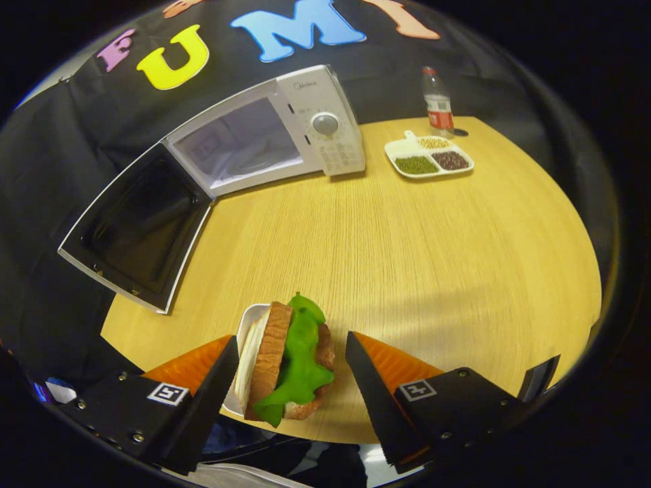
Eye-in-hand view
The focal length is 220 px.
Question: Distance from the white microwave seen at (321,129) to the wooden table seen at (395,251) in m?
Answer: 0.249 metres

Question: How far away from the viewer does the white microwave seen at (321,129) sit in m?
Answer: 0.317 metres

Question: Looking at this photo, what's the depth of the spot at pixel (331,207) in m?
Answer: 0.373 metres

